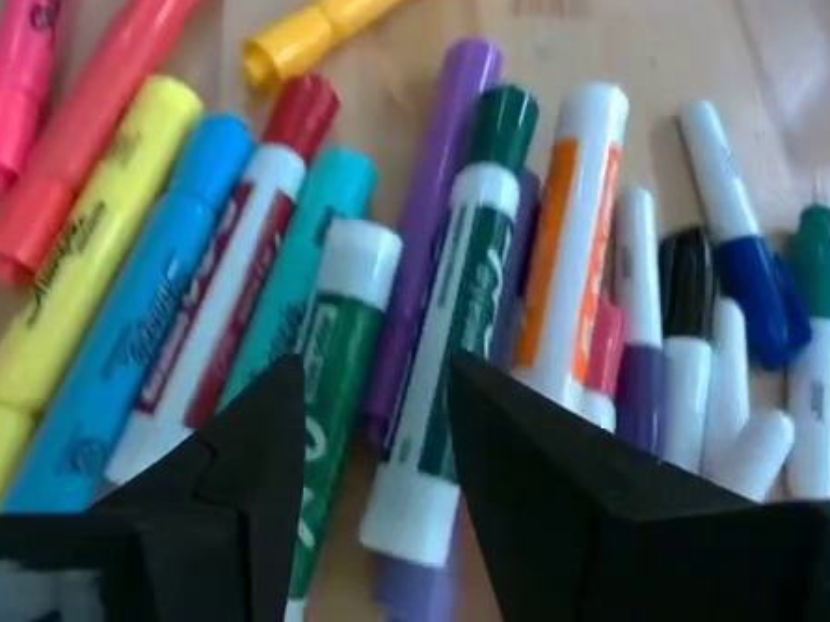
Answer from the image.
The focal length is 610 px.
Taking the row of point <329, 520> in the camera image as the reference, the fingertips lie above it.
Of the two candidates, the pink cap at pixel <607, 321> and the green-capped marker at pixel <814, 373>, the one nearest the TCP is the pink cap.
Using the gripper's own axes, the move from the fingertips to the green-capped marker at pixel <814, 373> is 120 mm to the right, 23 mm down and 49 mm forward.
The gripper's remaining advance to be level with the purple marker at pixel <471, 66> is 97 mm.
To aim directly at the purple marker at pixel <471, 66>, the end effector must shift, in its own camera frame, up.
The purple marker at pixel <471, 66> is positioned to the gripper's right.
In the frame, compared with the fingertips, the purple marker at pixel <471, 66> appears higher.
